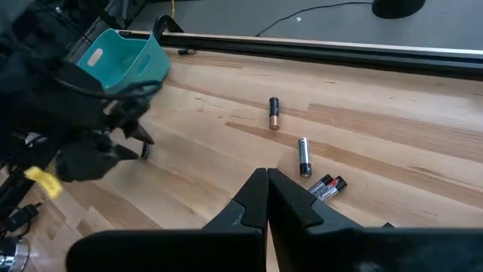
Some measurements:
Under 10 cm from my fingertips to the small dark battery located at (274, 127)?
no
